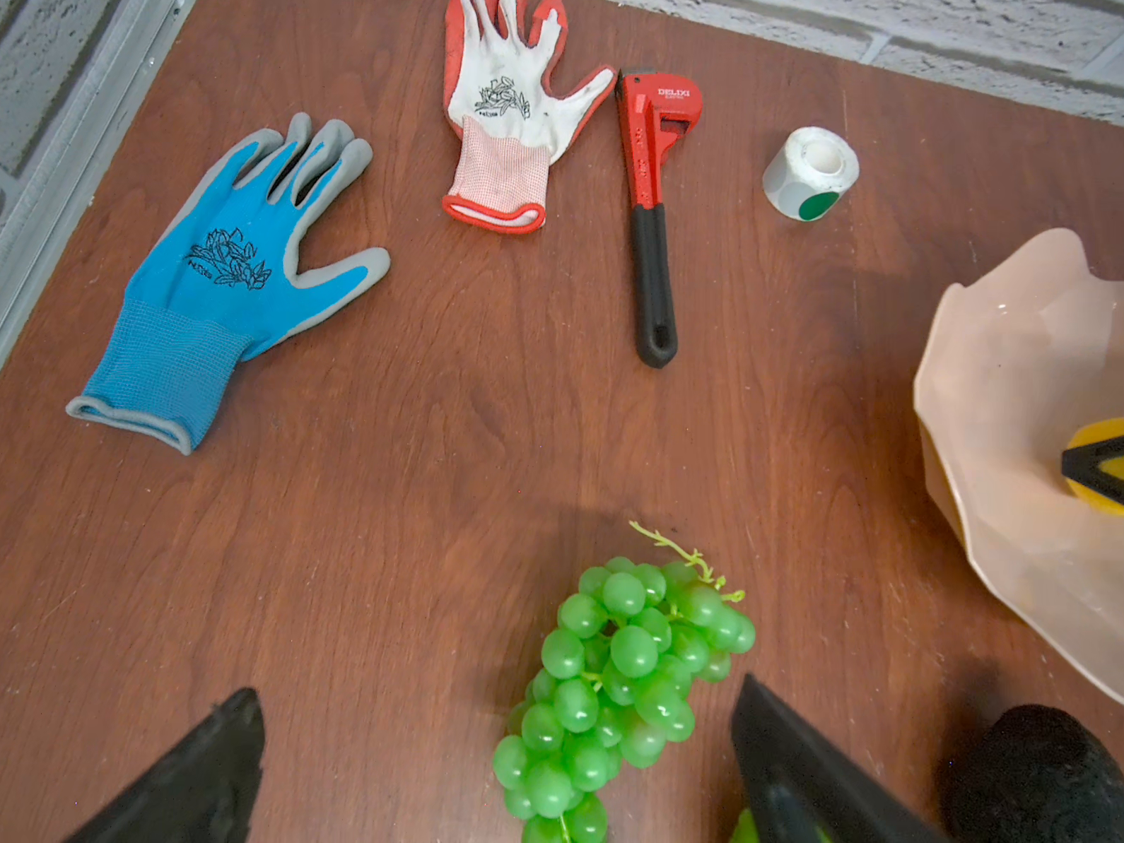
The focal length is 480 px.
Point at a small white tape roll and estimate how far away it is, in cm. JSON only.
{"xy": [811, 173], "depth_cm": 32.8}
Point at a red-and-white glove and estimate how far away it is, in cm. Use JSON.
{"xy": [519, 126], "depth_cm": 33.9}
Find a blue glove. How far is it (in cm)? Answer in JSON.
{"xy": [218, 293], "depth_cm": 27.9}
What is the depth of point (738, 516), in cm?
28.1
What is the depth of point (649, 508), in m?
0.278
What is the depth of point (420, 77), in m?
0.357
